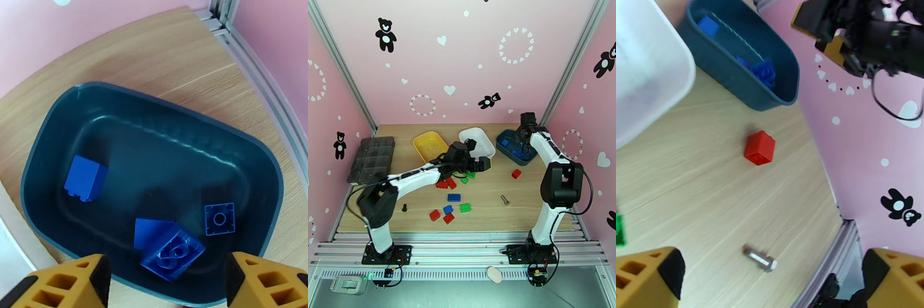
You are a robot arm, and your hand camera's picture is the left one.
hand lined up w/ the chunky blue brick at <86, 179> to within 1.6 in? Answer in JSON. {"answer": false}
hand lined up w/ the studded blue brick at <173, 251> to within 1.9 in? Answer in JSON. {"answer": false}
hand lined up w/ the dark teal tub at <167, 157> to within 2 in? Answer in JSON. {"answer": true}
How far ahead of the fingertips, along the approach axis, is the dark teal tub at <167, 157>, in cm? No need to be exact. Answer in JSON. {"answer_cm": 16}
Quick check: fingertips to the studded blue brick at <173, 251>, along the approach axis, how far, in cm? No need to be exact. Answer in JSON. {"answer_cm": 6}
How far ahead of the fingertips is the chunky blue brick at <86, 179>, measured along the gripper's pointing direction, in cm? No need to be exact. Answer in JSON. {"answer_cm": 12}
